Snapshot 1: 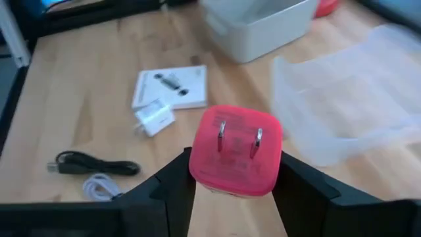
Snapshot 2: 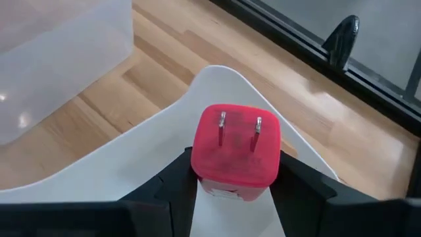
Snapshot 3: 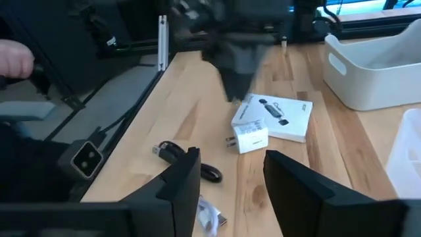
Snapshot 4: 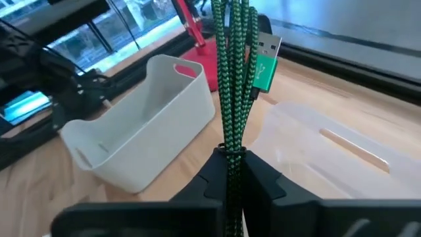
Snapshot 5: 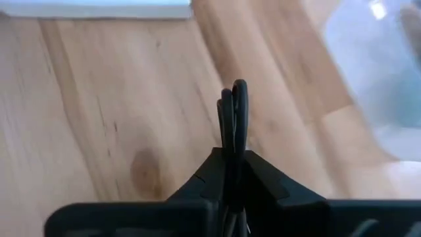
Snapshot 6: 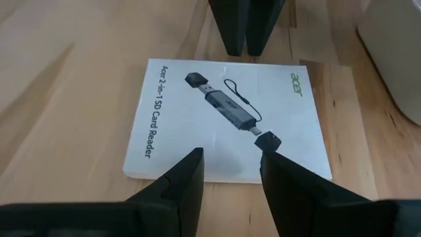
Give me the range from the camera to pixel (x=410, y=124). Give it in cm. About 14.9 centimeters.
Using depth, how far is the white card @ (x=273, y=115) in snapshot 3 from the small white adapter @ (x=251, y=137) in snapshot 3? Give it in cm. Somewhere around 6.5 centimeters.
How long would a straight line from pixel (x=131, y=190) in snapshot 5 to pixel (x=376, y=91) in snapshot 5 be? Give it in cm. About 17.6 centimeters.
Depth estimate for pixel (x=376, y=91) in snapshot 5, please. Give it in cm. Roughly 15.1 centimeters.
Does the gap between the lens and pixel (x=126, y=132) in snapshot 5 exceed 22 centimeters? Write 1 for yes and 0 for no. 0
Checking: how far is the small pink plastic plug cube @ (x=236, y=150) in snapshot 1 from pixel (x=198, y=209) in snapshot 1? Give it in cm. Straight line: 19.0 centimeters.
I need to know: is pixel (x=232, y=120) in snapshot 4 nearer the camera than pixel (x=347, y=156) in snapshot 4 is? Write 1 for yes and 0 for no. 1
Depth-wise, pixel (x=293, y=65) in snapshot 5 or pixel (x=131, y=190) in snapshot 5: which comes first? Going with pixel (x=131, y=190) in snapshot 5.
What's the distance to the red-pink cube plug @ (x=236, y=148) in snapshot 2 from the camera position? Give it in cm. Somewhere near 7.7 centimeters.
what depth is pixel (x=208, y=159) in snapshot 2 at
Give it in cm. Close to 7.6 centimeters.
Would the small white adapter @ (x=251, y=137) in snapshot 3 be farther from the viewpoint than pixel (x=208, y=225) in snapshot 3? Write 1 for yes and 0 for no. 1
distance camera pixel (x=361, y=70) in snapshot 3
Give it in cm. Its depth is about 30.2 centimeters.
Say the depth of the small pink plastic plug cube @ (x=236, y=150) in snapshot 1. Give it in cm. I'd estimate 8.0 centimeters.
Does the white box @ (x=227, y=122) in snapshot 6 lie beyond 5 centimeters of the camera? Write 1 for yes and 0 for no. 1
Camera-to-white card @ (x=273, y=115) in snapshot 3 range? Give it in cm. The camera is 34.1 centimeters from the white card @ (x=273, y=115) in snapshot 3.
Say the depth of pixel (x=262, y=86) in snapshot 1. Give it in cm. Maybe 35.1 centimeters.
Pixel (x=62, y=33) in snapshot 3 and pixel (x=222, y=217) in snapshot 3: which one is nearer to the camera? pixel (x=222, y=217) in snapshot 3
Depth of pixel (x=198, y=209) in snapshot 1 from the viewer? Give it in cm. About 24.5 centimeters.
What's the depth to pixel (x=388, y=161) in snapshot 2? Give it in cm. Depth: 24.6 centimeters.
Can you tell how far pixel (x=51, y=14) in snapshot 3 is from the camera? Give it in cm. 195.0 centimeters or so.
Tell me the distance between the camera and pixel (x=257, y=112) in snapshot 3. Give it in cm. 35.5 centimeters.
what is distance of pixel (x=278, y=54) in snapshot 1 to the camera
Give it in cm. It's about 39.6 centimeters away.
